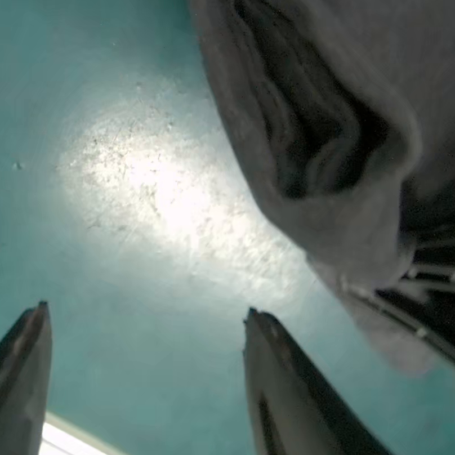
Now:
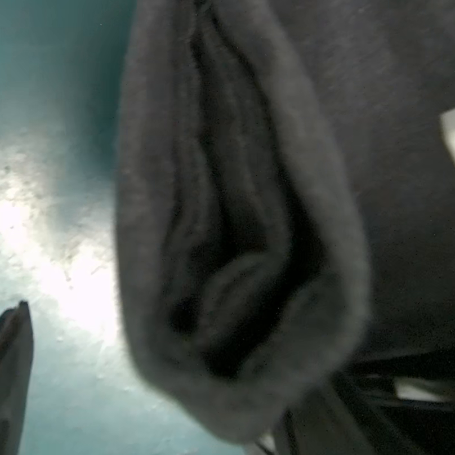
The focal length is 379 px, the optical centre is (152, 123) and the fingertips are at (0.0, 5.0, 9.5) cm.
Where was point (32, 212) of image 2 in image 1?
[119, 167]
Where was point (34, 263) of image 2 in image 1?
[129, 202]
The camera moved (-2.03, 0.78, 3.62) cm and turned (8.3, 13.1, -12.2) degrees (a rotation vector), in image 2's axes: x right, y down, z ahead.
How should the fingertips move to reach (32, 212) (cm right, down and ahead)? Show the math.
Match in image 1: (119, 167)
Lens distortion: small
Corrected for the turn = (119, 167) rotated by (-8.3, -13.1, 12.2) degrees = (11, 209)
Shift in x = 11 - 32 = -21 px
Pixels from centre = 11 - 152 = -141 px
Depth = (focal length * move right - pixels from centre * move ahead) / shift = (379 * (-2.03) - (-141) * 3.62) / (-21) = (-769.37 - (-510.42)) / (-21) = -258.95 / (-21) = 12.3 cm
Right of the camera ≈ -3.9 cm
Down from the camera ≈ 2.7 cm
From the fingertips = (right, down, depth) - fingertips = (-3.9, 2.7, 12.3) - (0.0, 5.0, 9.5) = (-3.9, -2.3, 2.8) cm
Between the fingers? no
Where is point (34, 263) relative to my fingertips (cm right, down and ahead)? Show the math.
Match in image 1: (129, 202)
Lens distortion: small
Corrected for the turn = (129, 202) rotated by (-8.3, -13.1, 12.2) degrees = (13, 249)
Shift in x = 13 - 34 = -21 px
Pixels from centre = 13 - 152 = -139 px
Depth = (focal length * move right - pixels from centre * move ahead) / shift = (379 * (-2.03) - (-139) * 3.62) / (-21) = (-769.37 - (-503.18)) / (-21) = -266.19 / (-21) = 12.7 cm
Right of the camera ≈ -4.0 cm
Down from the camera ≈ 4.4 cm
From the fingertips = (right, down, depth) - fingertips = (-4.0, 4.4, 12.7) - (0.0, 5.0, 9.5) = (-4.0, -0.6, 3.2) cm
Between the fingers? no
